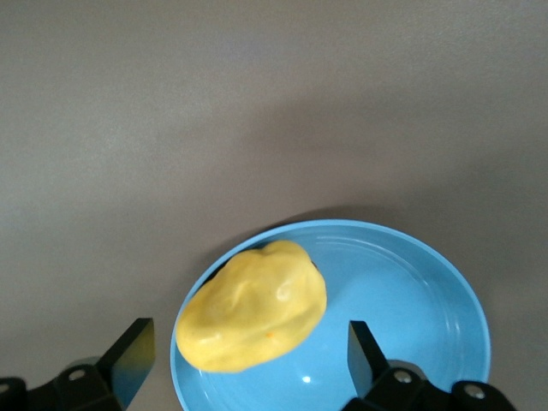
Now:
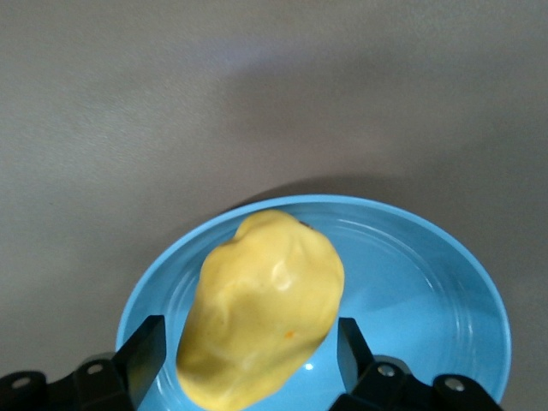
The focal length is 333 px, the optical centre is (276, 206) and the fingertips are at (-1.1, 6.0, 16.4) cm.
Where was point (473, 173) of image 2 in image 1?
[460, 205]
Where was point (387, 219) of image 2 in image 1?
[389, 239]
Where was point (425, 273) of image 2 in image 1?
[421, 285]
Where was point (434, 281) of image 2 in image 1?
[428, 292]
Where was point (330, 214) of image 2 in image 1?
[343, 234]
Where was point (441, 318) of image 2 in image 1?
[434, 324]
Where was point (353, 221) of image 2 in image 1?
[361, 240]
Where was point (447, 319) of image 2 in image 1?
[439, 325]
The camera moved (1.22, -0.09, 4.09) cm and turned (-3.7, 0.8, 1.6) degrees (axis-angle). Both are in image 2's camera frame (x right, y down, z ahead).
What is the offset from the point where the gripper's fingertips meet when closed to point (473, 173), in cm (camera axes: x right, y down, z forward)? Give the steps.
Same point in image 1: (460, 205)
Lens distortion: small
Corrected for the turn = (460, 205) rotated by (3.7, -0.8, -1.6) degrees = (454, 178)
Parallax in x = 454 - 473 = -19 px
Pixels from centre = 454 - 276 = 178 px
Depth = (focal length · move right - pixels from centre · move ahead) / parallax = (333 · 1.22 - 178 · 4.09) / (-19) = (406.26 - 728.02) / (-19) = -321.76 / (-19) = 16.9 cm
Right of the camera ≈ 10.2 cm
Down from the camera ≈ -1.7 cm
From the fingertips = (right, down, depth) - fingertips = (10.2, -1.7, 16.9) - (-1.1, 6.0, 16.4) = (11.3, -7.7, 0.5) cm
Between the fingers? no
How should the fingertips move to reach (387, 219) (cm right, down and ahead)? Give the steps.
Same point in image 1: (389, 239)
Lens distortion: small
Corrected for the turn = (389, 239) rotated by (3.7, -0.8, -1.6) degrees = (384, 214)
Parallax in y = 214 - 219 = -5 px, too small to triangulate
Estimated depth ≈ 15.3 cm
Right of the camera = (x - centre x) · depth / focal length = (387 - 276) · 15.3 / 333 = 5.1 cm
Down from the camera = (y - centre y) · depth / focal length = (219 - 206) · 15.3 / 333 = 0.6 cm
From the fingertips = (right, down, depth) - fingertips = (5.1, 0.6, 15.3) - (-1.1, 6.0, 16.4) = (6.2, -5.4, -1.1) cm
Between the fingers? no
